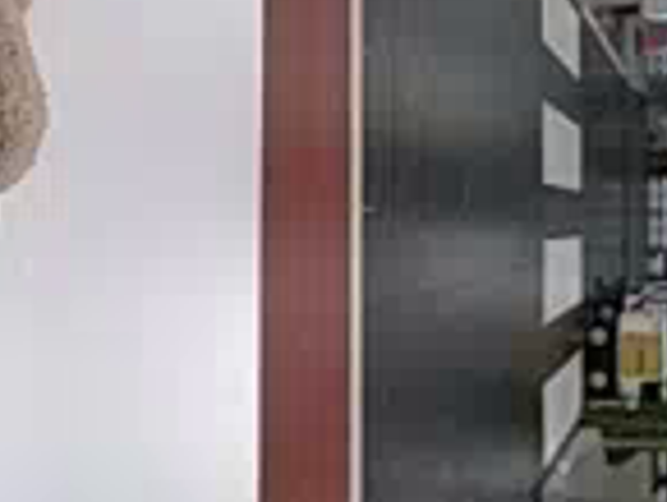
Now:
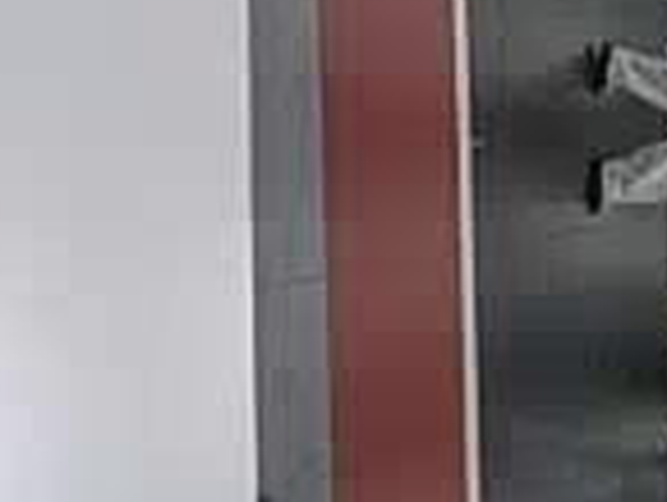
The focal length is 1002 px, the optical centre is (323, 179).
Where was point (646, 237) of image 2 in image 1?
[519, 281]
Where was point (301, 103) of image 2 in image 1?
hidden
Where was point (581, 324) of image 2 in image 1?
[458, 372]
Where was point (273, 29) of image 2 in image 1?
hidden
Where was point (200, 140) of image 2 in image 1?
[234, 384]
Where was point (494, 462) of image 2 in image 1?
out of view
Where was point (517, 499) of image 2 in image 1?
out of view
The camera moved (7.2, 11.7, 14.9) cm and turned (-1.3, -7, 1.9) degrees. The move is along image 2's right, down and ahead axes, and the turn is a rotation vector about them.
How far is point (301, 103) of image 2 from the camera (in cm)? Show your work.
Match in image 1: hidden, so can't triangulate
Depth ≈ 213.9 cm
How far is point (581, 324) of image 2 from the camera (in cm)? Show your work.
Match in image 1: (458, 372)
Lens distortion: small
With the camera's turn undone = (458, 372) rotated by (1.3, 7, -1.9) degrees = (591, 346)
Shift in y = 346 − 324 = 22 px
Pixels from centre = 346 − 179 = 167 px
Depth = (focal length × move down − pixels from centre × move ahead) ÷ shift = (1002 × 11.7 − 167 × 14.9) ÷ 22 = (11723.4 − 2488.3) ÷ 22 = 9235.1 ÷ 22 = 419.8 cm
